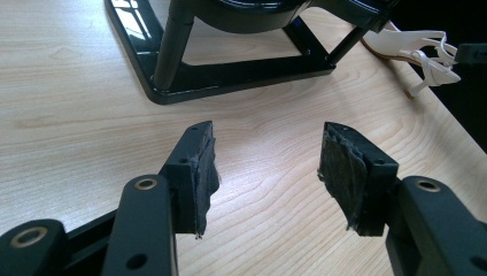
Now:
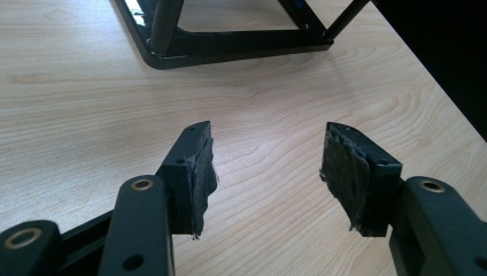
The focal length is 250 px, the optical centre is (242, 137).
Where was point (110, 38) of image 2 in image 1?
[114, 75]
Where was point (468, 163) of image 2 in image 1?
[476, 186]
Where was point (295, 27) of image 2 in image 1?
[298, 52]
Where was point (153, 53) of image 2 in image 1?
[156, 90]
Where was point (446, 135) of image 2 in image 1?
[452, 156]
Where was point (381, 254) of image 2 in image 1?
out of view
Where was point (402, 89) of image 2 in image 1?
[405, 110]
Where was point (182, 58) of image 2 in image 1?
[185, 92]
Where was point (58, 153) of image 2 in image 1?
[59, 200]
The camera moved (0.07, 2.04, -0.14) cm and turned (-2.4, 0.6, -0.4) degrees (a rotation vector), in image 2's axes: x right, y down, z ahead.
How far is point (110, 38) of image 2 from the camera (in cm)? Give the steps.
In image 1: (114, 75)
Lens distortion: small
Without the rotation = (114, 75) rotated by (2.4, -0.6, 0.4) degrees = (110, 62)
Parallax in y = 62 − 38 = 24 px
Pixels from centre = 62 − 137 = -75 px
Depth = (focal length × move down − pixels from centre × move ahead) ÷ parallax = (250 × 2.04 − (-75) × (-0.14)) ÷ 24 = (510 − 10.5) ÷ 24 = 499.5 ÷ 24 = 20.8 cm
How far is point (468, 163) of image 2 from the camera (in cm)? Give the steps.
In image 1: (476, 186)
Lens distortion: small
Without the rotation = (476, 186) rotated by (2.4, -0.6, 0.4) degrees = (469, 176)
Parallax in y = 176 − 163 = 13 px
Pixels from centre = 176 − 137 = 39 px
Depth = (focal length × move down − pixels from centre × move ahead) ÷ parallax = (250 × 2.04 − 39 × (-0.14)) ÷ 13 = (510 − (-5.46)) ÷ 13 = 515.46 ÷ 13 = 39.7 cm
